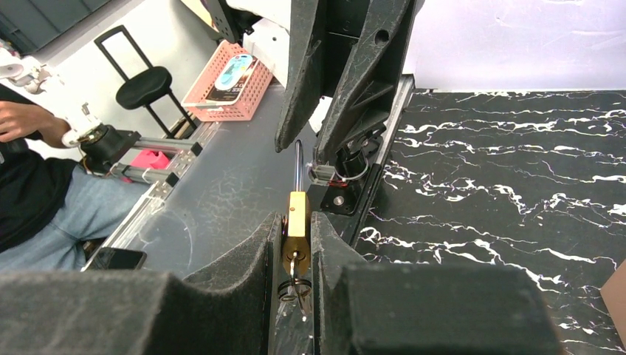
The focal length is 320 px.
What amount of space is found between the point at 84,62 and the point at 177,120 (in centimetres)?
63.1

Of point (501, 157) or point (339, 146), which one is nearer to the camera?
point (339, 146)

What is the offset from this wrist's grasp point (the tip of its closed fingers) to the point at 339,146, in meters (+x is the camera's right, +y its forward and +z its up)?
(0.024, 0.058, 0.039)

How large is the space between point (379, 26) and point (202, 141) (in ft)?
2.611

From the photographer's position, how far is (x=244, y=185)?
2.379ft

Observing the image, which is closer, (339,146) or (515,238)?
(339,146)

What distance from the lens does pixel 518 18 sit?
0.581m

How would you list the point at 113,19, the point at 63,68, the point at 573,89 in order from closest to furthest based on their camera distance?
the point at 573,89, the point at 63,68, the point at 113,19

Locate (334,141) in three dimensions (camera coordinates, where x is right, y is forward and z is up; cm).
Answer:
(1.3, 19.8, 2.4)

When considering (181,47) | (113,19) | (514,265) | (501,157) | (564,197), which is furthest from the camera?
(181,47)

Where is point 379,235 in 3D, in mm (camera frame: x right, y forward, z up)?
(110, 531, -91)

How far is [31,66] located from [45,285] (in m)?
0.925

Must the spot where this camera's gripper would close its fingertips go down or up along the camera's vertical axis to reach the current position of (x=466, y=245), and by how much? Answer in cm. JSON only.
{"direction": "down", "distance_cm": 7.8}

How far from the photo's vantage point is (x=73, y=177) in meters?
0.977

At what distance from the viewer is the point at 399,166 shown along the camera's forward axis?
2.005ft

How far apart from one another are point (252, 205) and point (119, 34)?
179.5 centimetres

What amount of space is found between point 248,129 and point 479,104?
55.3 centimetres

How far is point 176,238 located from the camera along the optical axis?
2.261 ft

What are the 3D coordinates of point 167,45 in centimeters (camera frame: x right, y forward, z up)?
(-103.6, 224.7, 95.6)

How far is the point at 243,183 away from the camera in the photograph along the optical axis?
2.396 ft

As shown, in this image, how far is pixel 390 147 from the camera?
649mm

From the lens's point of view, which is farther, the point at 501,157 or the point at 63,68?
the point at 63,68

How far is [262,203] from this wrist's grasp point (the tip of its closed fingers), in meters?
0.531

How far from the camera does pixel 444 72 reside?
725mm

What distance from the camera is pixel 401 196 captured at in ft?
1.859

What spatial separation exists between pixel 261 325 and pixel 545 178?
0.566 m

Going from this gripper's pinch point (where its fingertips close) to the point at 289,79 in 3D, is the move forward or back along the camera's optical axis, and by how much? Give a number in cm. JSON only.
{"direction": "forward", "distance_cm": 4.7}
